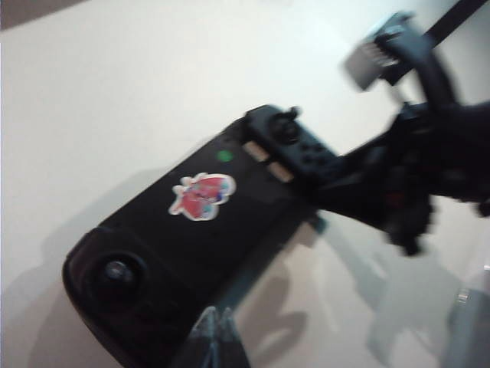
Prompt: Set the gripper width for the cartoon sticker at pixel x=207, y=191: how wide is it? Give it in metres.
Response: 0.038

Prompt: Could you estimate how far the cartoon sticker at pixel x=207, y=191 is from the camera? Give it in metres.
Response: 0.244

